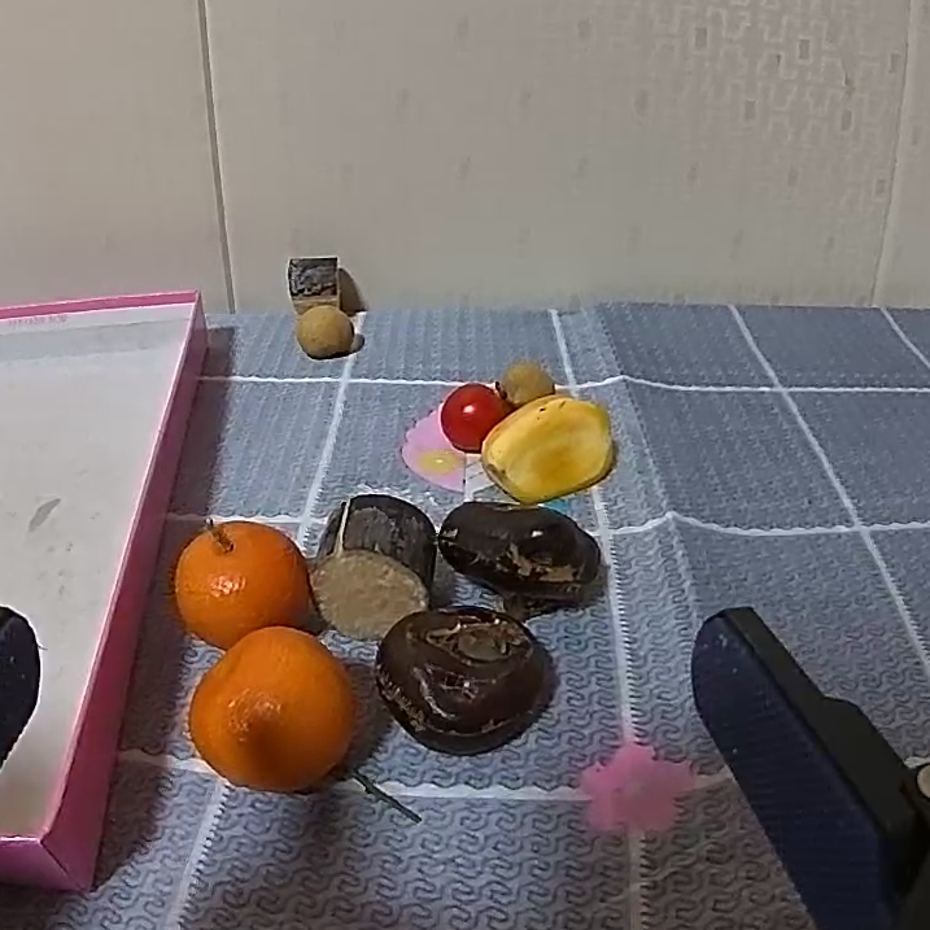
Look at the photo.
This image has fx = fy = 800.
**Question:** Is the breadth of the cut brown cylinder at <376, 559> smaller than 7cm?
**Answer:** Yes.

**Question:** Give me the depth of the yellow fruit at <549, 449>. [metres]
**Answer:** It's roughly 0.286m from the lens.

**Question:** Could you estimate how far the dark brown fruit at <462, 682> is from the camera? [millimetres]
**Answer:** About 188mm.

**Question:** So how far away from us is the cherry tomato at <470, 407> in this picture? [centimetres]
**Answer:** Estimated at 31.0cm.

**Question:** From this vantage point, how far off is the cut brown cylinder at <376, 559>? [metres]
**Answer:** It's 0.218m away.

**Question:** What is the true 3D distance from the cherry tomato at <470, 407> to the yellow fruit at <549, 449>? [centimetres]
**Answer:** About 3.8cm, straight-line.

